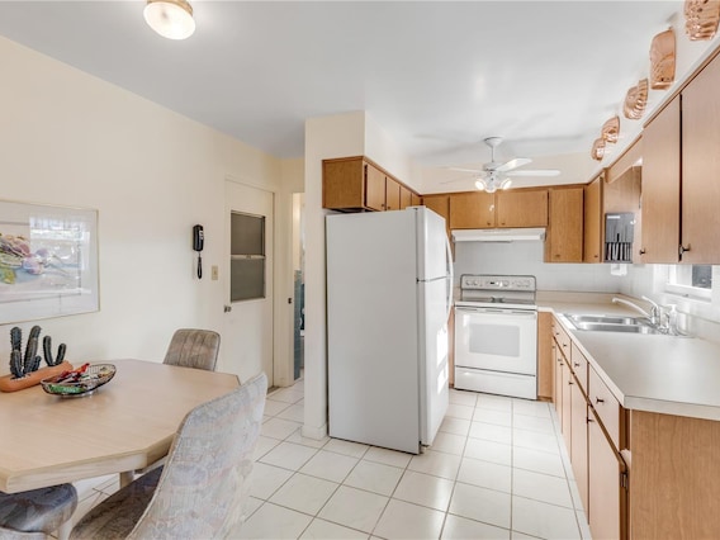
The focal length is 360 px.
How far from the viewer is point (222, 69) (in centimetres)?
216

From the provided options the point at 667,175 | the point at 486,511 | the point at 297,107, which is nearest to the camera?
the point at 667,175

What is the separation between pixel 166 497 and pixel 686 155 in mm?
2307

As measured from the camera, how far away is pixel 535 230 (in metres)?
3.80

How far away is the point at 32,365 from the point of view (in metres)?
1.72

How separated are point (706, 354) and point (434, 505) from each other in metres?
1.60

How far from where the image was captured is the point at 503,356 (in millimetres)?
3700

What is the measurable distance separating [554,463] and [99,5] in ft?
12.0

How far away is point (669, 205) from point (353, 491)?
2257mm

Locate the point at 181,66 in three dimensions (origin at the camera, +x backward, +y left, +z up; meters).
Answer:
(-2.12, 1.05, 1.20)

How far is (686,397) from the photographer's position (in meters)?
1.24

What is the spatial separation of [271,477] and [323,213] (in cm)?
191

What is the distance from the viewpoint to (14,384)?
1599 millimetres

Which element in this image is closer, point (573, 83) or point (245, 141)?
point (573, 83)

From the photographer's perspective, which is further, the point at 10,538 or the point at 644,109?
the point at 644,109

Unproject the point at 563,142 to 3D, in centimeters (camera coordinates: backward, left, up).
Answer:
(-353, -196, 123)

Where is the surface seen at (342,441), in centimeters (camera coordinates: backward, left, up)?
(-284, 14, -134)

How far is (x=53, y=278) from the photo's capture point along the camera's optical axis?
78.5 inches

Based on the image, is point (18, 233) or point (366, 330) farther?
point (366, 330)

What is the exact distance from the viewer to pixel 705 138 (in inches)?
54.9

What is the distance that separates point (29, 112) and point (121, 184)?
565mm

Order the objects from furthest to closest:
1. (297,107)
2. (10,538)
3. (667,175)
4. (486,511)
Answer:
(297,107)
(486,511)
(667,175)
(10,538)

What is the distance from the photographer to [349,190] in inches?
111
